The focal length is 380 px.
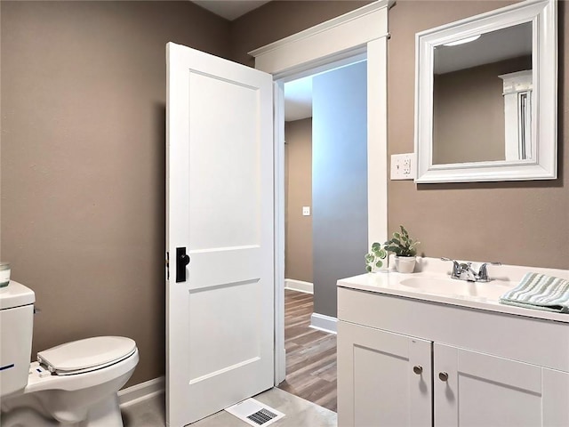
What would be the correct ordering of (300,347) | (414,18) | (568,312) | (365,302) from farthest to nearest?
(300,347)
(414,18)
(365,302)
(568,312)

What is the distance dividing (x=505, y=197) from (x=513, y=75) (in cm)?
51

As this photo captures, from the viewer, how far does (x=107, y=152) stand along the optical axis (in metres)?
2.06

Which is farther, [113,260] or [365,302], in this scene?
[113,260]

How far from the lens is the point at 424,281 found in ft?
5.41

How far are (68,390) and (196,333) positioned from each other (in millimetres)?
649

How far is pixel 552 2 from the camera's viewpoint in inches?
57.2

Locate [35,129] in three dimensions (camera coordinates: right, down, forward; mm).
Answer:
(-1202, -405, 1810)

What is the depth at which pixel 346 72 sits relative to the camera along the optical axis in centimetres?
339

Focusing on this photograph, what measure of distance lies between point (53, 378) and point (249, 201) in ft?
4.23

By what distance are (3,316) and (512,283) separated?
1.98 m

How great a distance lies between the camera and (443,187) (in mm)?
1729

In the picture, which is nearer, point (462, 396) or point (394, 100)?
point (462, 396)

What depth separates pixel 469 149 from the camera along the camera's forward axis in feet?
5.46

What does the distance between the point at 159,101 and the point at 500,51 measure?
1.83 metres

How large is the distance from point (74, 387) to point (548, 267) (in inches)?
78.0

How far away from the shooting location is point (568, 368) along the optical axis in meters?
1.08

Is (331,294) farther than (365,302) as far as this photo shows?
Yes

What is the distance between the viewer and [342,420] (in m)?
1.56

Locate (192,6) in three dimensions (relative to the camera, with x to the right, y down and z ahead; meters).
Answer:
(-0.60, -1.35, 2.45)

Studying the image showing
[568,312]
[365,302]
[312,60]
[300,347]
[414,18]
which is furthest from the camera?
[300,347]

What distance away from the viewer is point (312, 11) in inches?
87.1

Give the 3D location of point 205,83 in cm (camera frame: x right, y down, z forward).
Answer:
(-44, -72, 208)
